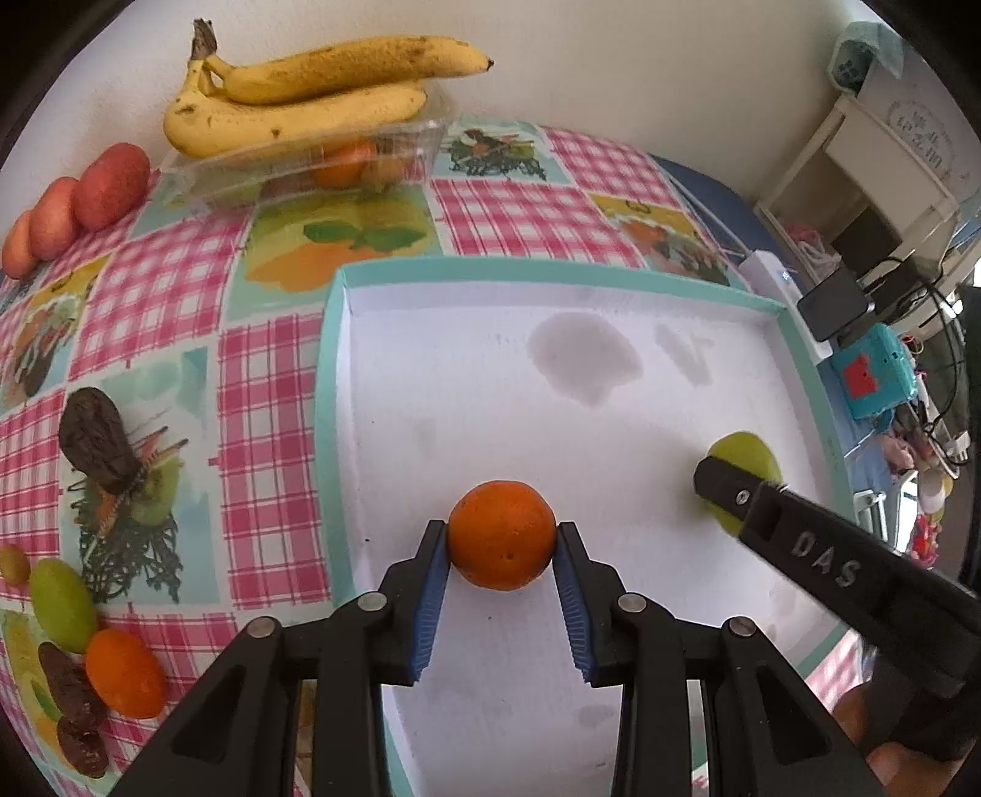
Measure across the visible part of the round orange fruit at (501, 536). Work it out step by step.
Physical span ≈ 3.5 cm
Edges: (499, 591), (504, 480)
Span in the image = √((504 - 499)² + (591 - 480)²) = 111 px
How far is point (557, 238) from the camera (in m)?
0.204
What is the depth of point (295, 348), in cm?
14.5
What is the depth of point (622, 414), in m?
0.167
